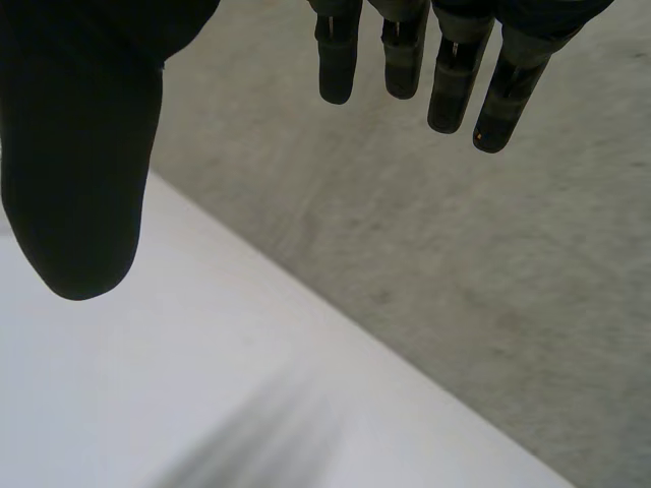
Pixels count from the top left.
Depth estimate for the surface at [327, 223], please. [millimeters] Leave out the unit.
722
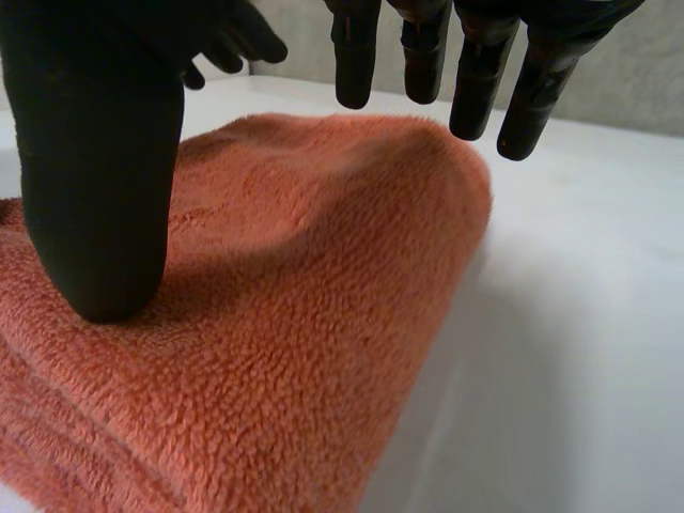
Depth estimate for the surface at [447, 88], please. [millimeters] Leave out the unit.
635
